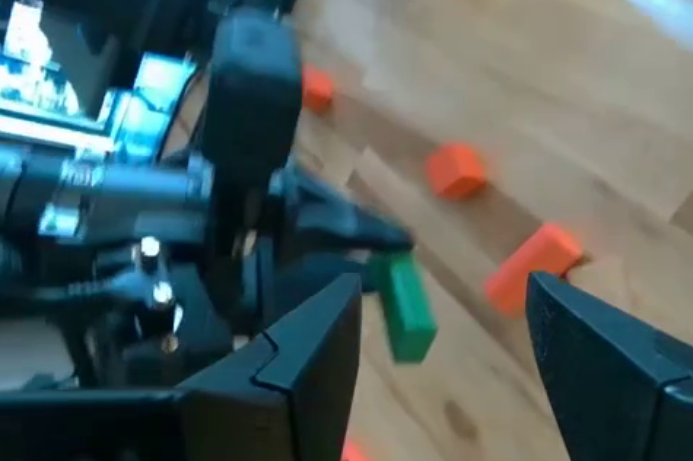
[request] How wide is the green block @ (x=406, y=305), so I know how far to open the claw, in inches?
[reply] 0.8 in
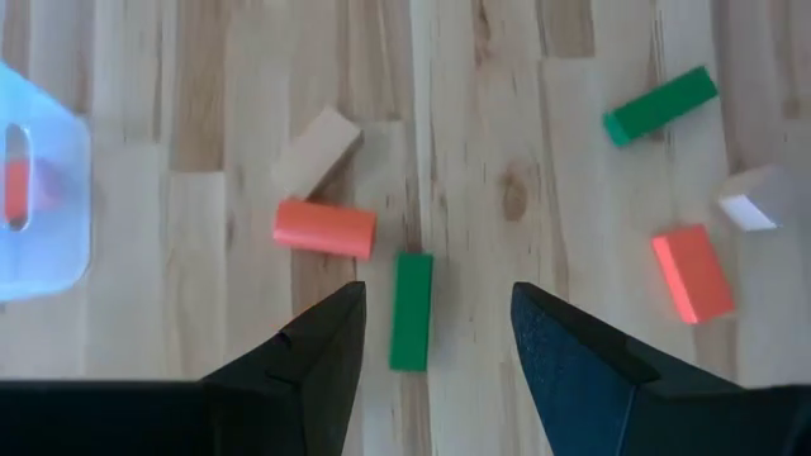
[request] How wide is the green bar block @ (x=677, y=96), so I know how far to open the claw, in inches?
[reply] 0.9 in
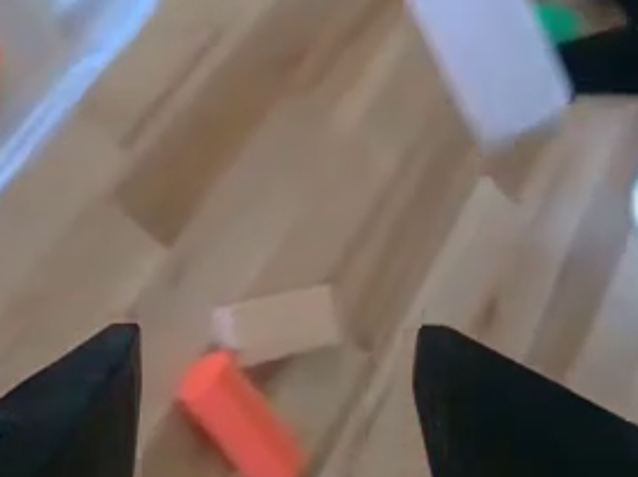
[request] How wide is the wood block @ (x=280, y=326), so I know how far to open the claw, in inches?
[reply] 1.2 in
